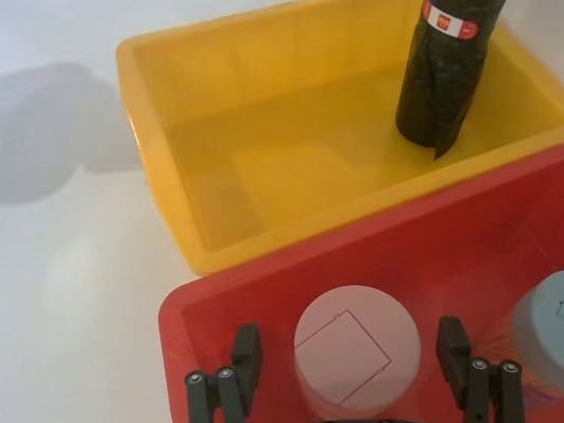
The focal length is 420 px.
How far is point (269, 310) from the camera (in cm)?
21.7
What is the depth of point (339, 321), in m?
0.16
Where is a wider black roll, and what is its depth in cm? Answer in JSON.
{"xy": [449, 47], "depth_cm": 23.6}
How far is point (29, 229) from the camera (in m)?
0.28
